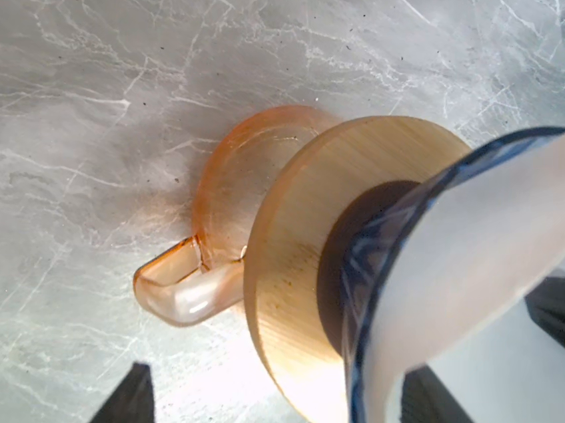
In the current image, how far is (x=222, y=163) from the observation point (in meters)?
0.211

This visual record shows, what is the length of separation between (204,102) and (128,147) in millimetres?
42

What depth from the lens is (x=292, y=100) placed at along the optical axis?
0.237 metres

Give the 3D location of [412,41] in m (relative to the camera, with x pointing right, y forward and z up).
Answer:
(0.079, 0.259, 0.097)

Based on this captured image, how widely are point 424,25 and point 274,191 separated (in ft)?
0.603

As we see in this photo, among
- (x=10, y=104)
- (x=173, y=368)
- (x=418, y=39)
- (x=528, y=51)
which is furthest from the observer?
(x=528, y=51)

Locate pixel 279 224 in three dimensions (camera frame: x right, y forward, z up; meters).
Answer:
(-0.001, 0.134, -0.003)

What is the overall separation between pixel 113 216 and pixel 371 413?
16.5 centimetres

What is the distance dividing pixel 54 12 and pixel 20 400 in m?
0.160

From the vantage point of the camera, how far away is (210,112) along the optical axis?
0.727ft

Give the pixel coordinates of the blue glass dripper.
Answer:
(358,317)

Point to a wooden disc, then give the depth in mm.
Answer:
(302,241), 137 mm

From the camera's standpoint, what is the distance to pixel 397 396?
77 millimetres

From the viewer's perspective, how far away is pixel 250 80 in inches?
8.91

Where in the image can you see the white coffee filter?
[557, 227]

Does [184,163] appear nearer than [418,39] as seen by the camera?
Yes

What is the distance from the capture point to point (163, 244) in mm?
223

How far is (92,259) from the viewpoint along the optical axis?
0.696ft

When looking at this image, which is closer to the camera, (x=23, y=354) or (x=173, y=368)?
(x=23, y=354)

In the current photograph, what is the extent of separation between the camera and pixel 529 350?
13.4 cm
